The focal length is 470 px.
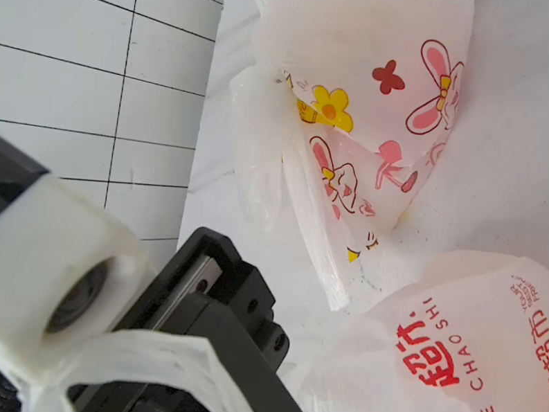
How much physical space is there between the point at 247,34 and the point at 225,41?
59 millimetres

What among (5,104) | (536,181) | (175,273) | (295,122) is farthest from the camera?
(5,104)

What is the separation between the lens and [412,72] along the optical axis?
0.330 meters

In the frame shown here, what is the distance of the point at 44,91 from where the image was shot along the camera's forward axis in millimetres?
628

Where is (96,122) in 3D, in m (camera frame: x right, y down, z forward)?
(-0.231, -0.105, 0.672)

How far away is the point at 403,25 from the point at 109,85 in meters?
0.462

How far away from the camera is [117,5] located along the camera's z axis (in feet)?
2.122

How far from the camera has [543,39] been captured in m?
0.329

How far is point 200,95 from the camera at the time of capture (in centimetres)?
74.7

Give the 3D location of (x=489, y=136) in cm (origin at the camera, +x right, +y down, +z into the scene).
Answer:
(17.9, -5.5, 36.1)

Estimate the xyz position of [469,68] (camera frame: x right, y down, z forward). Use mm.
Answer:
(169, -111, 377)

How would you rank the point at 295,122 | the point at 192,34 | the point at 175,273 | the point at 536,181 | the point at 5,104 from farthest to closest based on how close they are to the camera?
the point at 192,34, the point at 5,104, the point at 295,122, the point at 536,181, the point at 175,273

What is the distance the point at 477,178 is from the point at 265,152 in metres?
0.179

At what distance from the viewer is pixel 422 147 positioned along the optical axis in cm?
35.6

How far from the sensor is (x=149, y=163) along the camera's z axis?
72.9 cm

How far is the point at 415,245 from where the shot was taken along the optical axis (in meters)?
0.413

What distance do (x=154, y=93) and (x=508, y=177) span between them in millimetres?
520

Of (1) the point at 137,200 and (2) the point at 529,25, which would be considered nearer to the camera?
(2) the point at 529,25

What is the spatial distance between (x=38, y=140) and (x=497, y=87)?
54.8cm

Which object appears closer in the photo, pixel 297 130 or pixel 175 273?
pixel 175 273

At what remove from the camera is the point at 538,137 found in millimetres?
328

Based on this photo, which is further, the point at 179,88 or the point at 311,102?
the point at 179,88

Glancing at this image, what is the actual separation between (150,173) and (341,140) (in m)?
0.416
